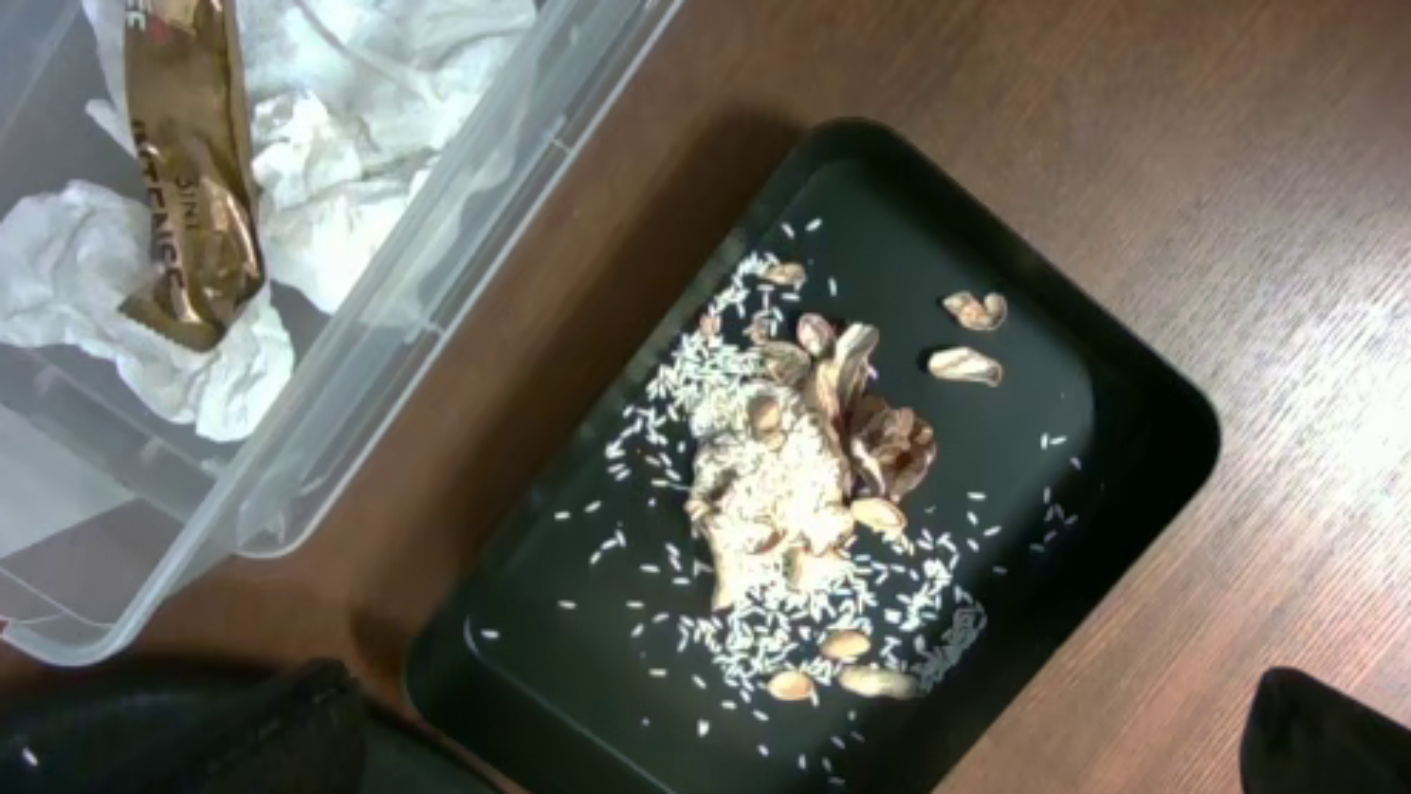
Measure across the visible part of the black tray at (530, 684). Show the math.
True size ≈ 19.7 cm
Edge pixels: (612, 388), (1011, 699)
Apparent size = √((1011 − 612)² + (699 − 388)²) = 506 px
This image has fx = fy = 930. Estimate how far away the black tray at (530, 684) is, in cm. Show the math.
Distance = focal length × true size / apparent size = 930 × 19.7 / 506 = 36.2 cm
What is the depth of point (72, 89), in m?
0.34
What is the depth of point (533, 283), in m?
0.36
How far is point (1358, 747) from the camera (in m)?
0.08
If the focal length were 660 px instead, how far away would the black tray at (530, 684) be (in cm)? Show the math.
Distance = focal length × true size / apparent size = 660 × 19.7 / 506 = 25.7 cm
